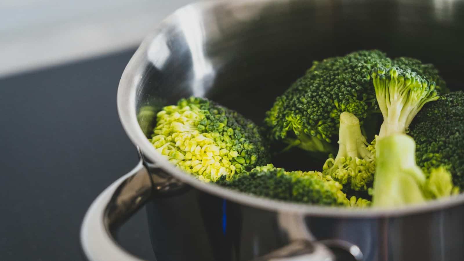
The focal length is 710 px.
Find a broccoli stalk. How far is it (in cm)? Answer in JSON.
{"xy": [351, 156], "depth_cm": 32.1}
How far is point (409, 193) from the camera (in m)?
0.27
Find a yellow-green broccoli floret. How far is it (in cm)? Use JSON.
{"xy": [208, 139], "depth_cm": 32.7}
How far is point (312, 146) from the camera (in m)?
0.35
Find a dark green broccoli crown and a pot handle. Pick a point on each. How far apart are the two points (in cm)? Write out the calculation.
Dark green broccoli crown: at (288, 185), depth ≈ 28.3 cm
Pot handle: at (119, 211), depth ≈ 27.3 cm
Offset in the image plane ≈ 6.6 cm
Depth offset = 28.3 − 27.3 = 1.0 cm
Total distance = √(offset in the image plane² + depth offset²) = √(6.6² + 1.0²) = 6.7 cm
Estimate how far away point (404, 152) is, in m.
0.28
